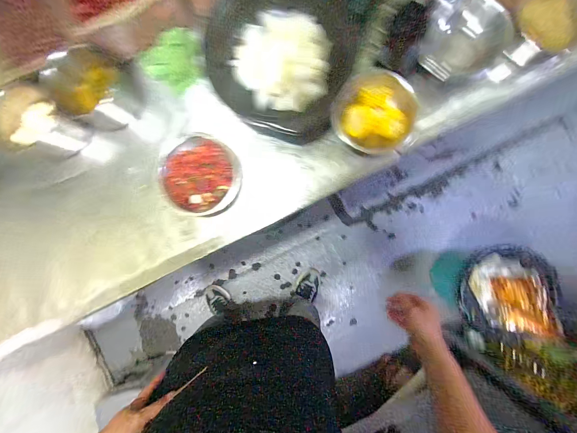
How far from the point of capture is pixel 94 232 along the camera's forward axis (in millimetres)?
597

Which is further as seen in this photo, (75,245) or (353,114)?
(75,245)

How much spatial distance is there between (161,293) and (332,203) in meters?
0.986

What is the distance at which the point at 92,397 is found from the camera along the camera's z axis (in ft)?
3.915

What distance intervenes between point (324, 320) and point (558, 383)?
845mm

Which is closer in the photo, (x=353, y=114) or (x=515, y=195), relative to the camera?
(x=353, y=114)

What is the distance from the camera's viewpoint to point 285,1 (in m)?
0.492

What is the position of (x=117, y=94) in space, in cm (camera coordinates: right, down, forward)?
(-36.0, -25.7, 54.3)

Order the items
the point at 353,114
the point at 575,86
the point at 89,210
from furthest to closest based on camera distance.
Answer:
the point at 575,86, the point at 89,210, the point at 353,114

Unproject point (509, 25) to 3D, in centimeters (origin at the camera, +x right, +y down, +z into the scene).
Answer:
(40.2, -34.8, 46.7)

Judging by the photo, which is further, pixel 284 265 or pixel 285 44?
pixel 284 265

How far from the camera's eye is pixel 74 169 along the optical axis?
0.584m

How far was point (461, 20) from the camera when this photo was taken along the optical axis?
0.489 meters

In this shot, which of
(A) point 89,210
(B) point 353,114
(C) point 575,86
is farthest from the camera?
(C) point 575,86

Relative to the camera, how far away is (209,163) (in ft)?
1.682

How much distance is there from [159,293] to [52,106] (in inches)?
40.20

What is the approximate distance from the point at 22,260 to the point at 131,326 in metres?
0.866

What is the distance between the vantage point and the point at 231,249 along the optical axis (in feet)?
4.310

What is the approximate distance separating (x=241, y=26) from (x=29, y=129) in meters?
0.480

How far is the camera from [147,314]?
132.6 centimetres

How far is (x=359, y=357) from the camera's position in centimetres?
128.6

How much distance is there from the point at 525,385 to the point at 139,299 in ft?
5.450

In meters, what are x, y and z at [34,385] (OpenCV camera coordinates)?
(-0.959, 0.639, 0.969)
